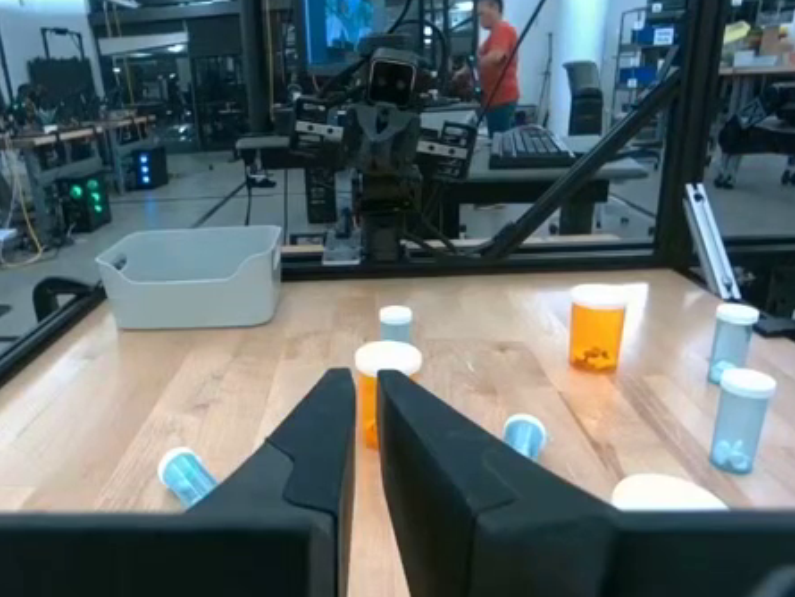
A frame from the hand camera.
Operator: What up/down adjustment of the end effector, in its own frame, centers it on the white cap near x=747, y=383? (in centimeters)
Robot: down: 10.8cm
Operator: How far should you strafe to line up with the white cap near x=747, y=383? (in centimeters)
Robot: right: 24.5cm
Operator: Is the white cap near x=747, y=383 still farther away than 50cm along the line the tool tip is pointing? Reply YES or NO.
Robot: NO
